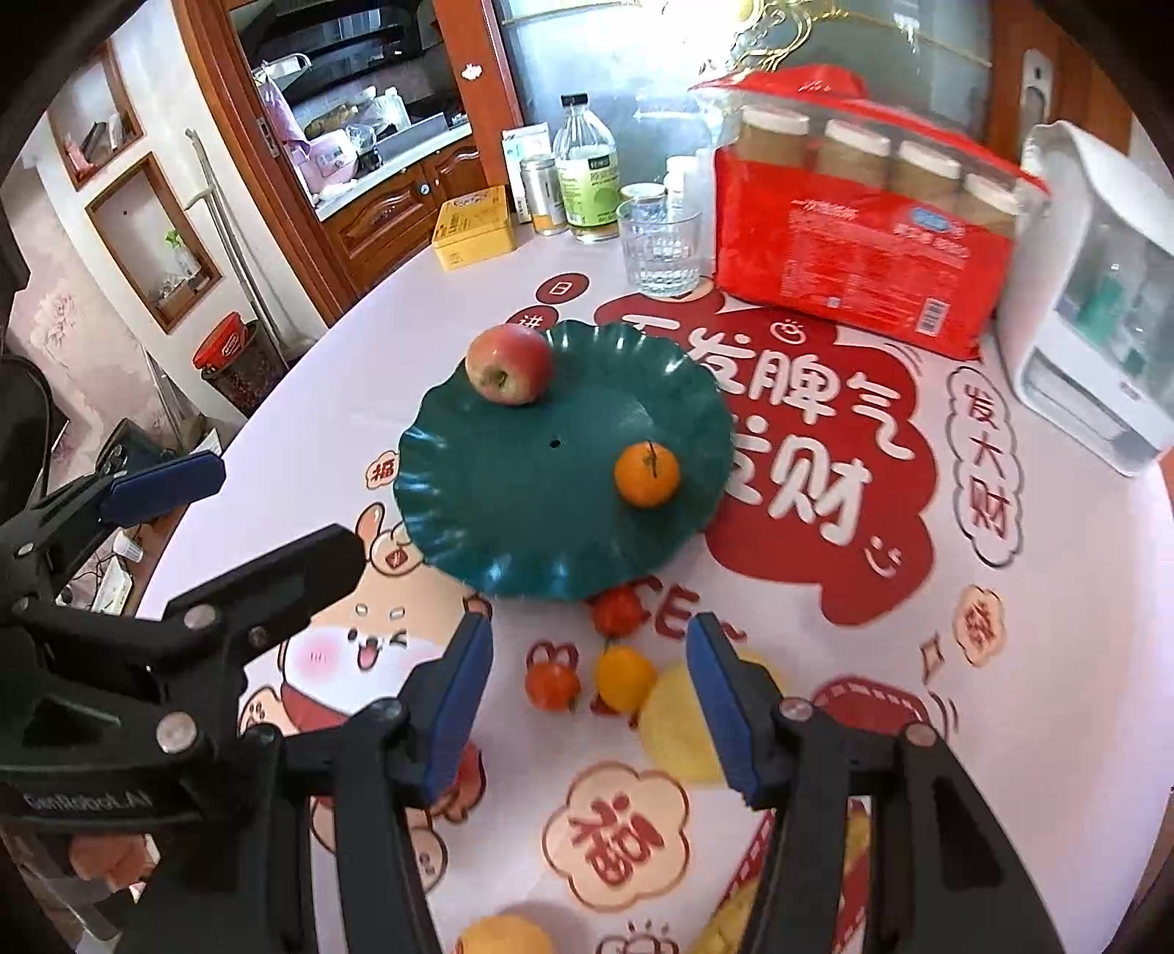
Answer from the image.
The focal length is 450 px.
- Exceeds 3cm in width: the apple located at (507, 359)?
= Yep
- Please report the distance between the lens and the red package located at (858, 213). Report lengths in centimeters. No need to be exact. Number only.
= 25
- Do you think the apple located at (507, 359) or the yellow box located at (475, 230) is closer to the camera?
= apple
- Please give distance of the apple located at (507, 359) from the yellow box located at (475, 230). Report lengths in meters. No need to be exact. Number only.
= 0.31
